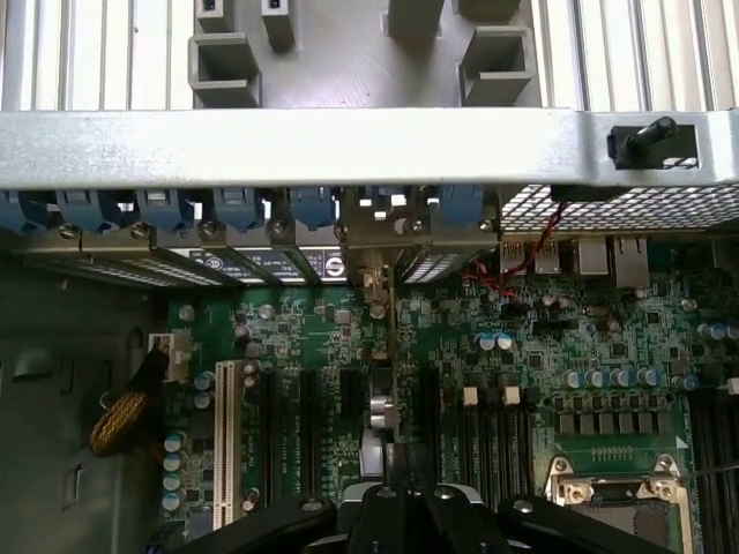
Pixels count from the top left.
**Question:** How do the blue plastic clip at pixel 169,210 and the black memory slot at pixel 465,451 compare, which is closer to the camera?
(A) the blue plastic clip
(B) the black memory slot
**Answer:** (A)

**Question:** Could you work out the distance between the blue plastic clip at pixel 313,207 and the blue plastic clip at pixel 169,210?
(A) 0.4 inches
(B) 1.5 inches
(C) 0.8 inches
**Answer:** (B)

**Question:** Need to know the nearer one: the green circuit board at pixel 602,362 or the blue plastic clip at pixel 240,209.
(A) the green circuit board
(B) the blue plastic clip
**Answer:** (B)

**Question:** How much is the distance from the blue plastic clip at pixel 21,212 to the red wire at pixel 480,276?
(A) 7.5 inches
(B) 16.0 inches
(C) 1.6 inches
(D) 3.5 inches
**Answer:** (A)

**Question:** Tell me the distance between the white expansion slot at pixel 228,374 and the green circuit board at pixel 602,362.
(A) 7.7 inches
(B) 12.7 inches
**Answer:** (A)

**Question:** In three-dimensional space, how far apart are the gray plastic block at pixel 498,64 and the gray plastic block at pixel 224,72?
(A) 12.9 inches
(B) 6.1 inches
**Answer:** (B)

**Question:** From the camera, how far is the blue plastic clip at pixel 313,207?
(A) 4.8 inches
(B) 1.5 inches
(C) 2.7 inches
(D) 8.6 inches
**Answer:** (A)

